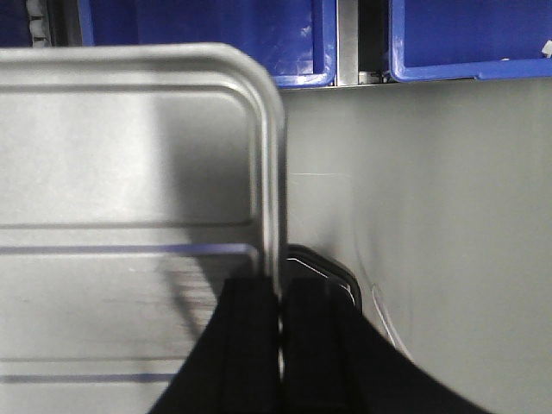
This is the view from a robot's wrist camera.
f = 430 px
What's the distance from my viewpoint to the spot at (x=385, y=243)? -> About 93.9 cm.
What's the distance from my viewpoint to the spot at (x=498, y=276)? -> About 93.7 cm.
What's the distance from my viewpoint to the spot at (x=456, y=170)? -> About 92.4 cm.
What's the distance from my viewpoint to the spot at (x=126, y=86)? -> About 11.6 cm.
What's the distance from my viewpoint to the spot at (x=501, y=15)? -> About 79.8 cm.
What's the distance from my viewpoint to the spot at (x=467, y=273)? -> About 93.6 cm.
